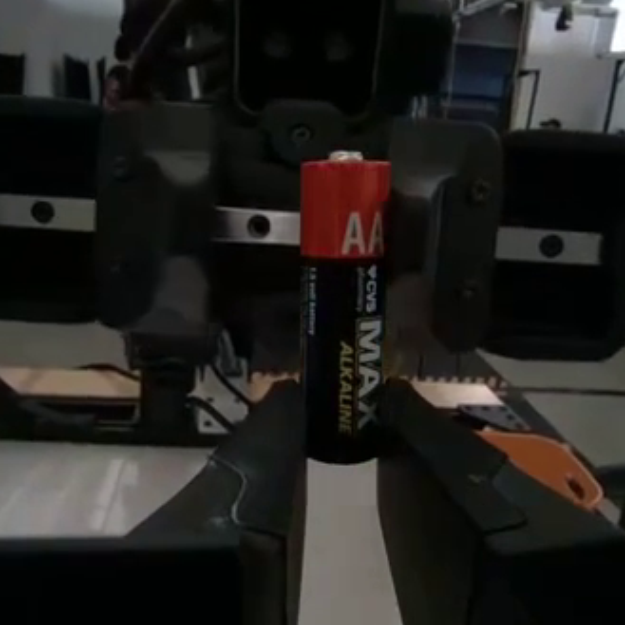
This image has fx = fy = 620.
The width across the red-ended battery works out to 1.4 centimetres.
A ruler laid along the red-ended battery would read about 5.2 centimetres.
